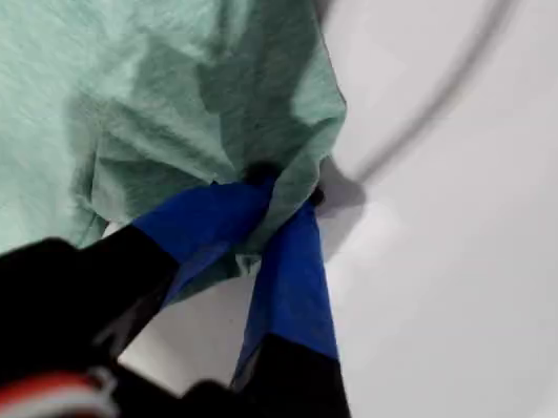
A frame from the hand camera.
Please tell me the depth of the surface at [323, 4] as seen from the camera. Roughly is fine.
14 centimeters
depth of the surface at [428, 190]
Roughly is fine.
17 centimeters
Which has the larger distance to the camera, the surface at [432, 259] or the surface at [371, 368]?
The surface at [371, 368]
Depth estimate for the surface at [291, 21], please. Roughly is fine.
14 centimeters
how far away is the surface at [417, 210] from the camera in this shot
Roughly is fine.
17 centimeters
Need depth of the surface at [450, 346] from the camera. Roughly is fine.
19 centimeters
How much distance lies between the surface at [323, 4] and the surface at [450, 346], point to point? Roughly is fine.
13 centimeters
